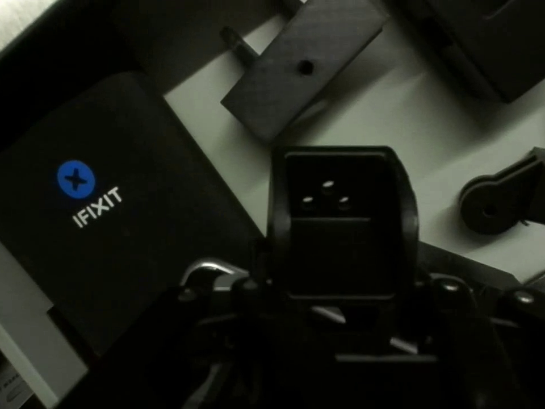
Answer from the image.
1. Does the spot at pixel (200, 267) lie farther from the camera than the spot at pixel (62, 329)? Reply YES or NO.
NO
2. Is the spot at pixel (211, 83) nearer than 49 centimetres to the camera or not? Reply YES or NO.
YES
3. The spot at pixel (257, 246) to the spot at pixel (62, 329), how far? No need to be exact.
19 centimetres
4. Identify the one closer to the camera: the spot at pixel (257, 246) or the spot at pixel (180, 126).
the spot at pixel (257, 246)
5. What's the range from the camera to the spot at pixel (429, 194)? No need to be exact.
23 centimetres
